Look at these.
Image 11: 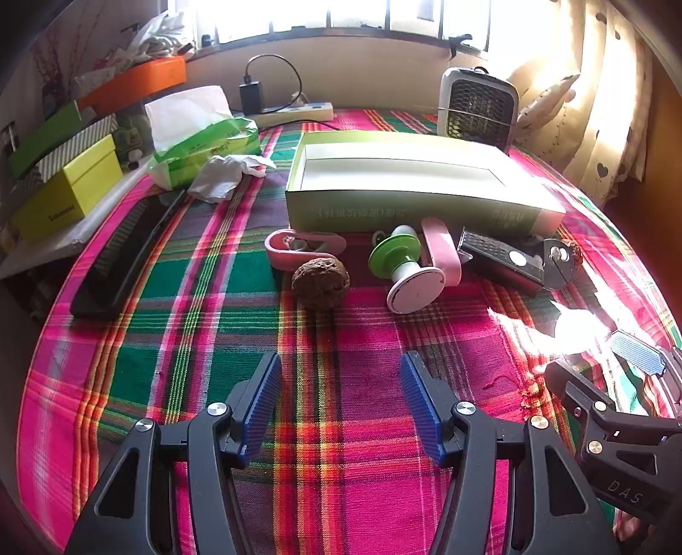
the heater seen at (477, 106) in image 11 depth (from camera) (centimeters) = 26.0
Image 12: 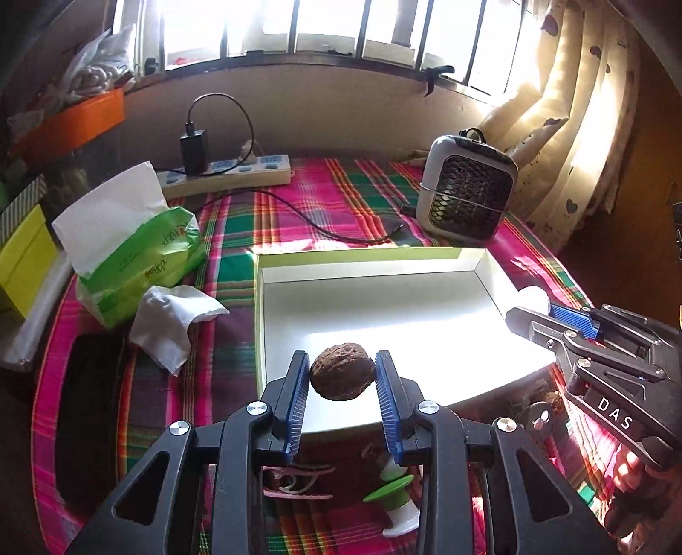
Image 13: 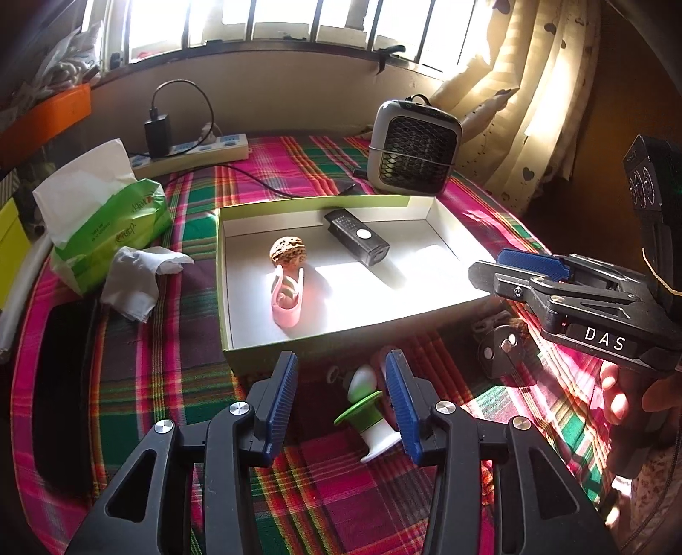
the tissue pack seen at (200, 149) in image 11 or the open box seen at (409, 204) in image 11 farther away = tissue pack
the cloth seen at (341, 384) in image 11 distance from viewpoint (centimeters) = 11.9
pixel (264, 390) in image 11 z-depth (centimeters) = 9.2
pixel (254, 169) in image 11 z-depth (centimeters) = 23.7
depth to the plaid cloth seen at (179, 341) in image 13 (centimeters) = 16.2
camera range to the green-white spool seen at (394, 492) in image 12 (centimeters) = 11.1
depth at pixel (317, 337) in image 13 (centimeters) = 14.3
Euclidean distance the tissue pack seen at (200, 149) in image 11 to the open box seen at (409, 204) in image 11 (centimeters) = 25.7
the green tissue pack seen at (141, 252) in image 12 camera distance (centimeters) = 19.4
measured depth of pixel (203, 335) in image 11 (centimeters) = 13.5
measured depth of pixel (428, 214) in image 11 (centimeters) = 17.3
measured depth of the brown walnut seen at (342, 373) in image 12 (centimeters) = 10.9
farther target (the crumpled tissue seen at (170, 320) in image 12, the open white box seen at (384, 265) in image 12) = open white box
